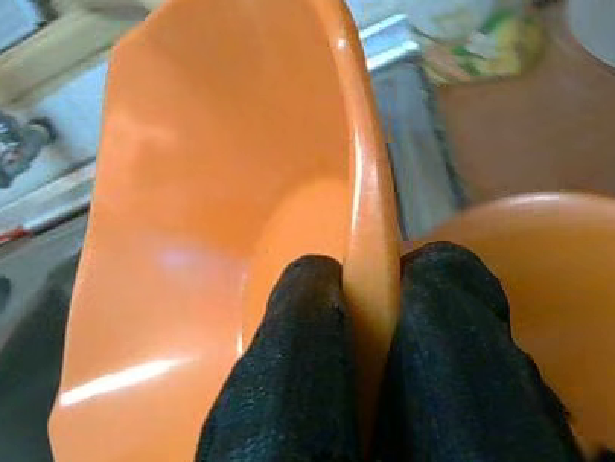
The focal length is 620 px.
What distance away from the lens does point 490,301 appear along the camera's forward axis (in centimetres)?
8.3

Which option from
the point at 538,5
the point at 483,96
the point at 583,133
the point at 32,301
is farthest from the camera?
the point at 32,301

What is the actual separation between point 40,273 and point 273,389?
1.765 ft

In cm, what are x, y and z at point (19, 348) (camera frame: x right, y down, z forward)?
(-22.9, 9.3, 49.2)

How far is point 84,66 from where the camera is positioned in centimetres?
57.4

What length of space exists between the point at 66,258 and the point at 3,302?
121 millimetres

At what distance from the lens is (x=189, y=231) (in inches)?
9.11

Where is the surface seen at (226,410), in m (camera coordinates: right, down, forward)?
(-0.009, 0.019, 0.066)

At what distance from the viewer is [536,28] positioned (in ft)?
1.316

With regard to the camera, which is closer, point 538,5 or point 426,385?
point 426,385

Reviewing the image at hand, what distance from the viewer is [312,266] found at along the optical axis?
8.5cm

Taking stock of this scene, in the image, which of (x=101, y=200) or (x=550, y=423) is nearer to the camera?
(x=550, y=423)

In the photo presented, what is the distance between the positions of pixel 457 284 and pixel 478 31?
1.135 feet

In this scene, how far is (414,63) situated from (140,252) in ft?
1.032

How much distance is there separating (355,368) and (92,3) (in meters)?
0.544

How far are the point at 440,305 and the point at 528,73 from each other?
0.362 m

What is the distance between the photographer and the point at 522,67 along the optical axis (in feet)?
1.297

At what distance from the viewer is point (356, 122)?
0.089 meters

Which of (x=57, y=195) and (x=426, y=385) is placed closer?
(x=426, y=385)

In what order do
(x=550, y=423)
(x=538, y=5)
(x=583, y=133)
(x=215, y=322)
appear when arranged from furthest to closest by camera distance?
(x=538, y=5)
(x=583, y=133)
(x=215, y=322)
(x=550, y=423)

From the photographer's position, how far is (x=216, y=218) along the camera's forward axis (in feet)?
0.735

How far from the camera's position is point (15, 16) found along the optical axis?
57.7 cm

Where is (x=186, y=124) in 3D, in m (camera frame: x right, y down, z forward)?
(-0.042, -0.037, 0.213)
